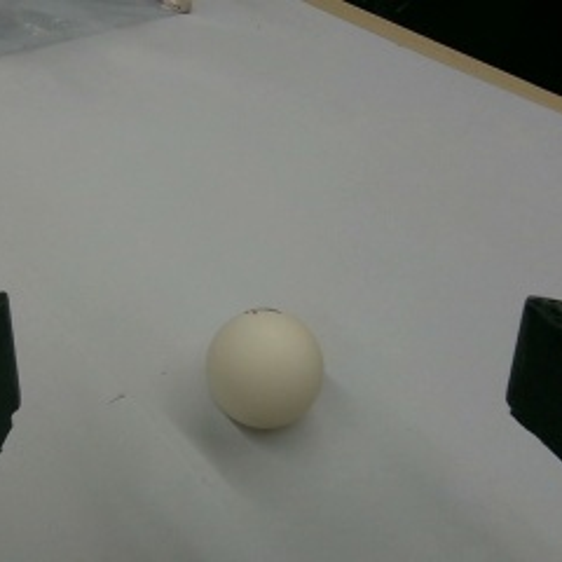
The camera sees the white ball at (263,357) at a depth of 6.2 in.
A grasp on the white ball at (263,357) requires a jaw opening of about 1.5 in.
